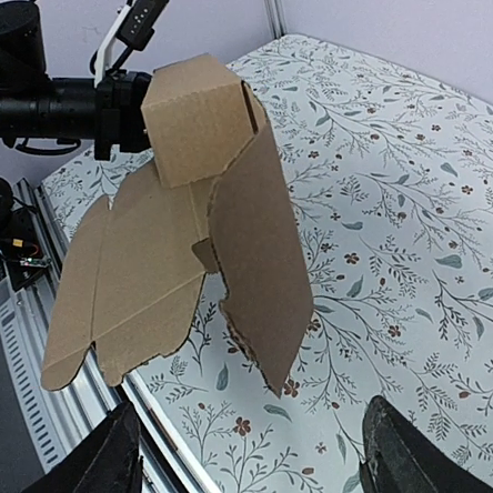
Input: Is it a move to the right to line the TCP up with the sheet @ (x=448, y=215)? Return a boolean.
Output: true
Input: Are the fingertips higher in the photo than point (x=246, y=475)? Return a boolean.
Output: true
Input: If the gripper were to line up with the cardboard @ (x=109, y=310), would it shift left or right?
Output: left
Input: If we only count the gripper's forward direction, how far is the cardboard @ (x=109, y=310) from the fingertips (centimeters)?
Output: 12.5 cm
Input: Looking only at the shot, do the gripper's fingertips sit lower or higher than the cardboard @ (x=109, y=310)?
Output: lower
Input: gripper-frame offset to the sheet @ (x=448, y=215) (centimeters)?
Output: right by 26.2 cm; down by 8.9 cm; forward by 34.3 cm
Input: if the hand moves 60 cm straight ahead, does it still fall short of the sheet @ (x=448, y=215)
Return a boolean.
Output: false
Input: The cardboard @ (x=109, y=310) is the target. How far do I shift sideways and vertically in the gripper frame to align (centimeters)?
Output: left by 8.9 cm; down by 6.1 cm
